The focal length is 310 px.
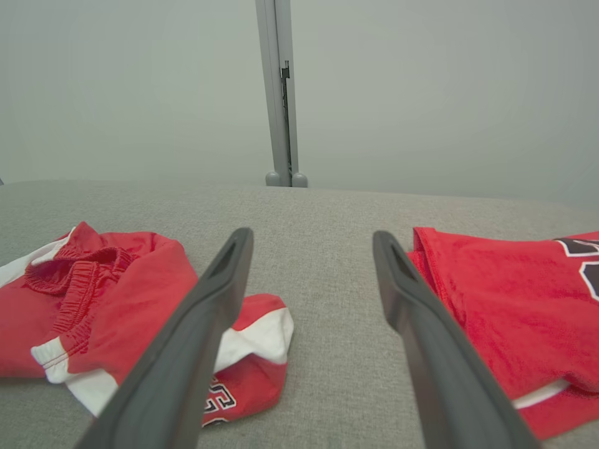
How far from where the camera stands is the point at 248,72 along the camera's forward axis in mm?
658

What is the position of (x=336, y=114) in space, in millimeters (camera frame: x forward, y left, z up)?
(668, -82, 243)

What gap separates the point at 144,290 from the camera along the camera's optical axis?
0.726 feet

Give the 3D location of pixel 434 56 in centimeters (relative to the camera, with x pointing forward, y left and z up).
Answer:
(56.0, -25.6, 32.0)

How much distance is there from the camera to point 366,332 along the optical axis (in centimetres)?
24.1

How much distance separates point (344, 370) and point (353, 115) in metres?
0.566

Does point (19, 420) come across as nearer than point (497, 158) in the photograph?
Yes

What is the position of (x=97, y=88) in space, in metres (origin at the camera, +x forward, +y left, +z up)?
(0.758, 0.495, 0.334)

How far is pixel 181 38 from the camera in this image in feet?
2.125

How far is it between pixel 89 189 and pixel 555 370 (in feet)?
2.033

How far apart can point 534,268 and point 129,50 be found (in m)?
0.841

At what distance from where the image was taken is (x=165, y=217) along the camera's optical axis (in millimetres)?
402

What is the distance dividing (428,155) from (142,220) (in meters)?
0.579

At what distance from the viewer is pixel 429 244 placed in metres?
0.273

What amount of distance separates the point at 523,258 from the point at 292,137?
0.569m

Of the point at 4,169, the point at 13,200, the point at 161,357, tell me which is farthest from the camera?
the point at 4,169

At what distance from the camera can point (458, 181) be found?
0.690m

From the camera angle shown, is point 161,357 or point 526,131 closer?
point 161,357

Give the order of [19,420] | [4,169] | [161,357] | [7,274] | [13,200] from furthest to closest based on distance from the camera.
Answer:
[4,169] → [13,200] → [7,274] → [19,420] → [161,357]

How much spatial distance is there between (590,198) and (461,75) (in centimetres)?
42.0

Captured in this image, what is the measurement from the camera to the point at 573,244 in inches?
9.78

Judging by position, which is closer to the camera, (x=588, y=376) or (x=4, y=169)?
(x=588, y=376)

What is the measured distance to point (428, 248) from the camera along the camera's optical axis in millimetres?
267
